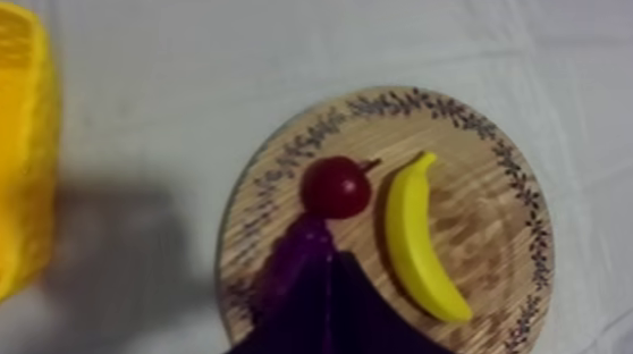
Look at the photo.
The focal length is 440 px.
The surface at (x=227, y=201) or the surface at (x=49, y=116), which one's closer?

The surface at (x=49, y=116)

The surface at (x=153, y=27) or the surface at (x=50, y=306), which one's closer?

The surface at (x=50, y=306)

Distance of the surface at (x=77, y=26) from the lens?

0.368 m

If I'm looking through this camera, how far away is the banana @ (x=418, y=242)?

0.352 m

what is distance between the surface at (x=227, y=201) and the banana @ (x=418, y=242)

0.162 m

